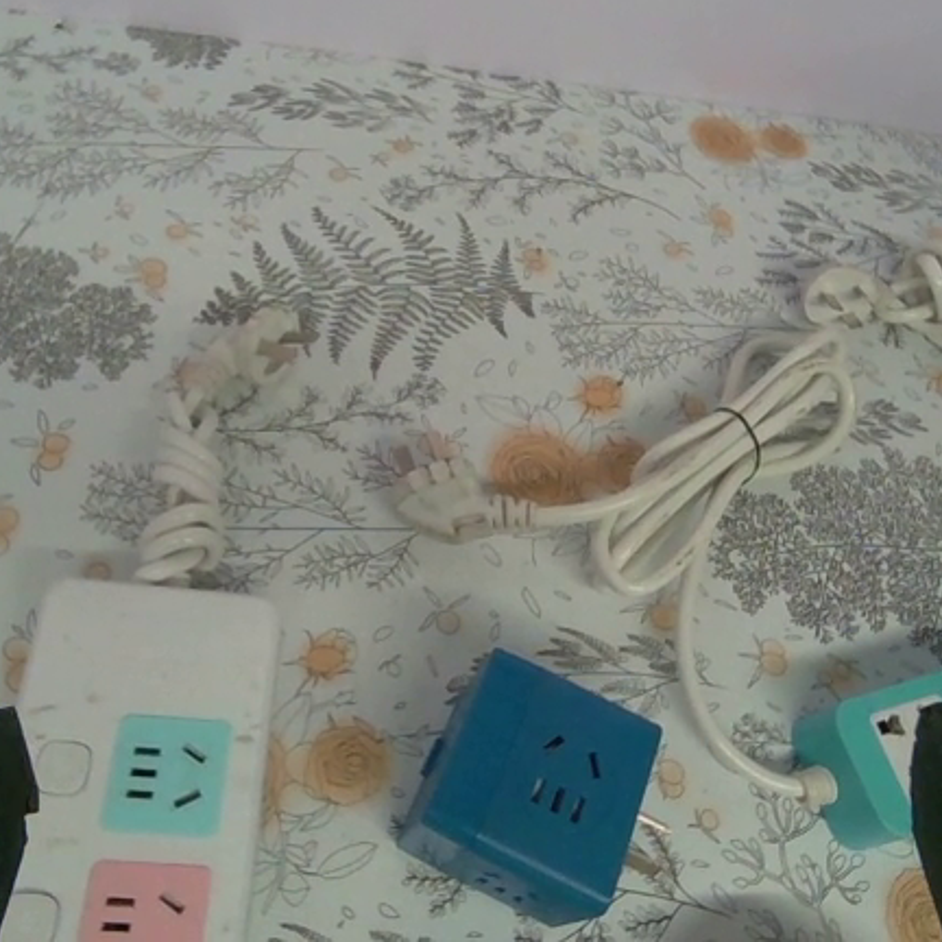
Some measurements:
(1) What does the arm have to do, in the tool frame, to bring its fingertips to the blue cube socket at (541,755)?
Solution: 2.5 cm right, 14.0 cm down and 14.2 cm forward
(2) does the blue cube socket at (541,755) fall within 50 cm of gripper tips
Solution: yes
